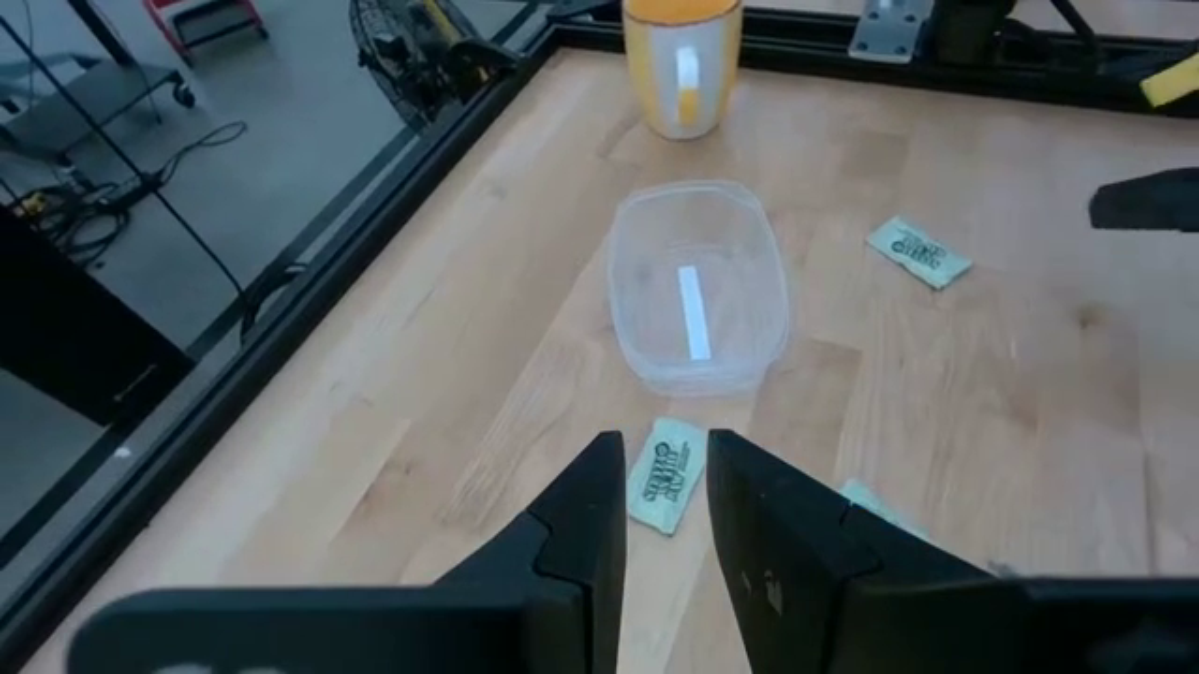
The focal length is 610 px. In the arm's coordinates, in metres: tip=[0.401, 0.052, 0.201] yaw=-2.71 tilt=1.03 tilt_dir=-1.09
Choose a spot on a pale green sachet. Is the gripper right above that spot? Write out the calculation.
Pale green sachet: at (667, 468)
Going straight down, the gripper lands at: (666, 672)
Error right in the picture ≈ 0.006 m
Error up in the picture ≈ 0.096 m
Picture right, in the arm's axes = (cos(yaw), sin(yaw)) = (cos(-2.71), sin(-2.71)) = (-0.908, -0.418)
Picture up, in the arm's axes = (-sin(yaw), cos(yaw)) = (0.418, -0.908)
Move = error right * picture right + error up * picture up = 0.006 * (-0.908, -0.418) + 0.096 * (0.418, -0.908) = (0.035, -0.090) m
New position = tip + move = (0.401, 0.052) + (0.035, -0.090) = (0.436, -0.038) m
Length of the move = sqrt(0.035^2 + (-0.090)^2) = 0.097 m
Lined up (within 0.02 m)? 0.097 >= 0.02, so no
